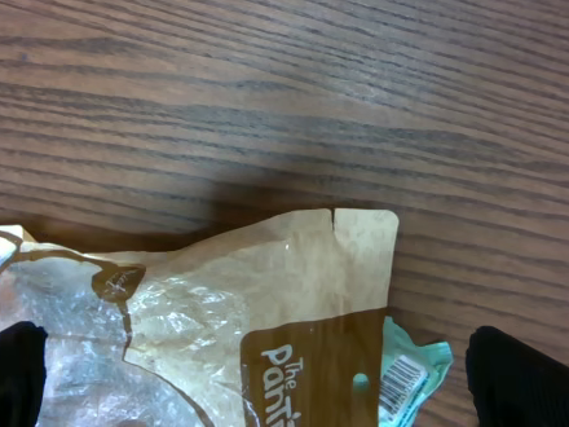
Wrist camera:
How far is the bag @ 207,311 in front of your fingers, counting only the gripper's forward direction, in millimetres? About 53 mm.
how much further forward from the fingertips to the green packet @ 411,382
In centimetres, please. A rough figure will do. About 6 cm, forward only.
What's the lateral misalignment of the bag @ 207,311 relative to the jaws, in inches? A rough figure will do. 1 in to the left, approximately.
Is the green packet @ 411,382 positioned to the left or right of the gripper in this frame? Right for the green packet @ 411,382.
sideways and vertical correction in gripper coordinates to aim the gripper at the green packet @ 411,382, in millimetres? Move the gripper 65 mm to the right and 84 mm down.
